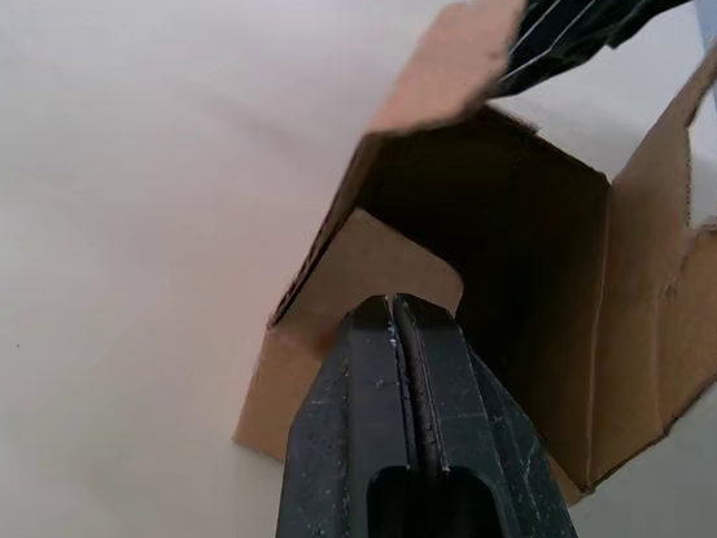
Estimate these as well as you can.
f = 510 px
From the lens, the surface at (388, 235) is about 0.123 meters away.
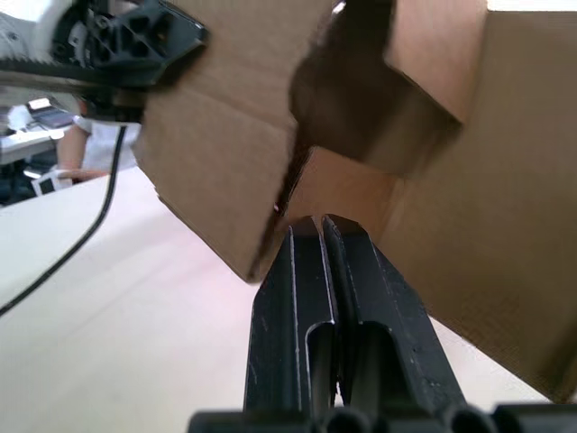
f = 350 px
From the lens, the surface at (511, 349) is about 0.093 meters away.
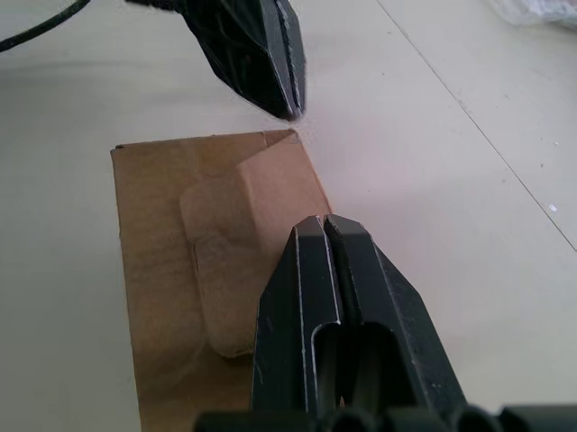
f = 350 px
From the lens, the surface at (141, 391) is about 0.085 meters away.
